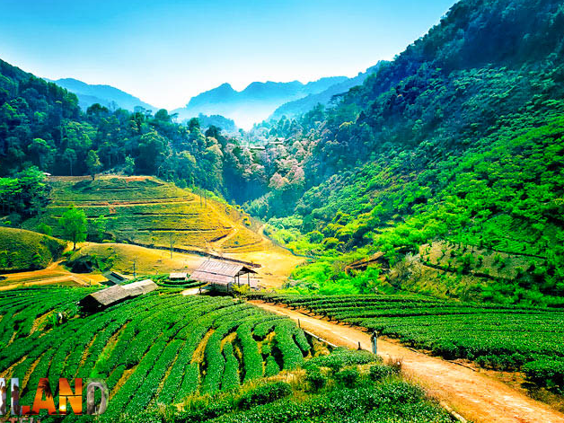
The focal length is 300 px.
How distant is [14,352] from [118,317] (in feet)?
26.9

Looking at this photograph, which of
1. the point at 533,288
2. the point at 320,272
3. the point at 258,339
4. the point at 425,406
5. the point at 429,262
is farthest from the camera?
the point at 320,272

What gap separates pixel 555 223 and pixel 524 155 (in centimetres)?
2004

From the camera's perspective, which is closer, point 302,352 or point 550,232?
point 302,352

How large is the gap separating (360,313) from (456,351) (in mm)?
12273

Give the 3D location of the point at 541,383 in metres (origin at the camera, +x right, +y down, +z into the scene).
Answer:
(13.44, 8.94, 15.49)

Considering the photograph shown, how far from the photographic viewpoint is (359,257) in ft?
199

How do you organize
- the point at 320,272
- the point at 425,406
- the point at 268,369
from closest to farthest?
1. the point at 425,406
2. the point at 268,369
3. the point at 320,272

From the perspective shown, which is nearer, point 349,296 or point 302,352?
point 302,352

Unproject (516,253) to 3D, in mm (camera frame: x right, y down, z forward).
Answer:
(28577, 5148, 36439)

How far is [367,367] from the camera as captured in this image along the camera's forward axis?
16.8m

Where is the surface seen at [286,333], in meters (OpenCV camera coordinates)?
(0.44, 10.18, 25.12)

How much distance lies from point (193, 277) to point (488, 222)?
44103mm

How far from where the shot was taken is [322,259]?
66.0 meters

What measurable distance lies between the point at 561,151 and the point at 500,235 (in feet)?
57.1

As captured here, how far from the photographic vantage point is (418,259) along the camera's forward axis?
155 feet

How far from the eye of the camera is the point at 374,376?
1562 centimetres

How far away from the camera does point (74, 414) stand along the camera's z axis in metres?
17.6

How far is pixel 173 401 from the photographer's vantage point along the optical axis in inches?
698

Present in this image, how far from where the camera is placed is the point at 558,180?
39.6 metres

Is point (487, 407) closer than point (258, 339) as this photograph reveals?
Yes

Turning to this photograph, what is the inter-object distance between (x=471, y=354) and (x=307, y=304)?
19.9 m

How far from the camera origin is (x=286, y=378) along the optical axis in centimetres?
1661
